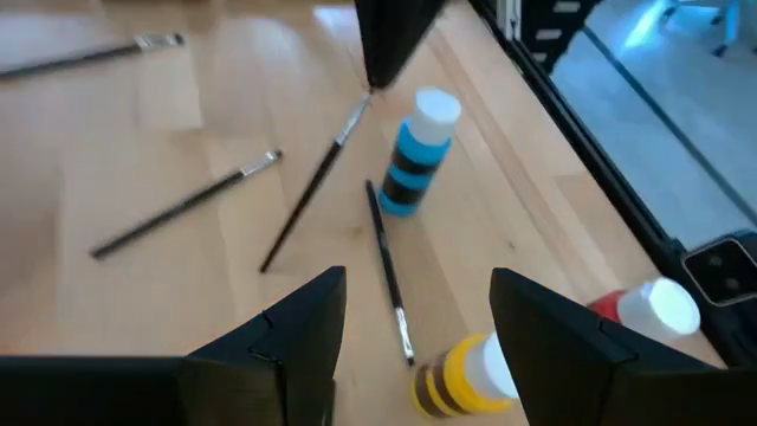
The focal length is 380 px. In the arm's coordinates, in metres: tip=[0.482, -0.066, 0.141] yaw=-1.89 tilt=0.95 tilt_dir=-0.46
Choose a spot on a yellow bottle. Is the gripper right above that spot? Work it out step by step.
Yellow bottle: pixel (465, 373)
Where the gripper would land: (353, 382)
Error right in the image ~ 0.039 m
Error up in the image ~ -0.009 m (measured in the arm's xy plane; from this camera angle, the point appears above the landing spot)
Image right, in the arm's axes = (cos(yaw), sin(yaw)) = (cos(-1.89), sin(-1.89)) = (-0.314, -0.949)
Image up, in the arm's axes = (-sin(yaw), cos(yaw)) = (0.949, -0.314)
Move = error right * image right + error up * image up = 0.039 * (-0.314, -0.949) + (-0.009) * (0.949, -0.314) = (-0.021, -0.034) m
Goal = tip + move = (0.482, -0.066) + (-0.021, -0.034) = (0.461, -0.100) m
Length of the move = sqrt((-0.021)**2 + (-0.034)**2) = 0.040 m
Lined up (within 0.02 m)? 0.040 >= 0.02, so no
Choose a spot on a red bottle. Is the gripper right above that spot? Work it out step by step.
Red bottle: pixel (645, 310)
Where the gripper would land: (353, 382)
Error right in the image ~ 0.128 m
Error up in the image ~ 0.019 m
Image right, in the arm's axes = (cos(yaw), sin(yaw)) = (cos(-1.89), sin(-1.89)) = (-0.314, -0.949)
Image up, in the arm's axes = (-sin(yaw), cos(yaw)) = (0.949, -0.314)
Move = error right * image right + error up * image up = 0.128 * (-0.314, -0.949) + 0.019 * (0.949, -0.314) = (-0.022, -0.127) m
Goal = tip + move = (0.482, -0.066) + (-0.022, -0.127) = (0.460, -0.193) m
Length of the move = sqrt((-0.022)**2 + (-0.127)**2) = 0.129 m
Lined up (within 0.02 m)? 0.129 >= 0.02, so no
